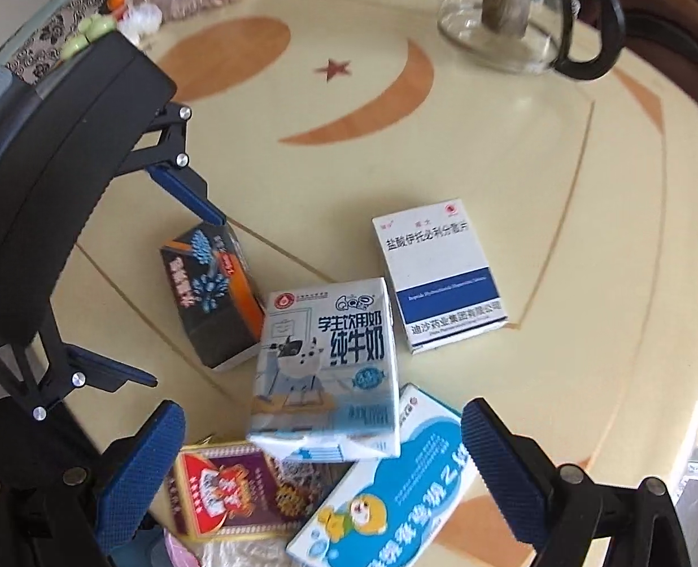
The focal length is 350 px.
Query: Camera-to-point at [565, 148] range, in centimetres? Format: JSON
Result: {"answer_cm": 24.3}
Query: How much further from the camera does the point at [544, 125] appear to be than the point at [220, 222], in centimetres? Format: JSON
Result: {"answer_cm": 6.1}
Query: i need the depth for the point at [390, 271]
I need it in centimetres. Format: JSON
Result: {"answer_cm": 19.8}
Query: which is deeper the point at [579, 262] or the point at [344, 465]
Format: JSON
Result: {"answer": "point at [579, 262]"}
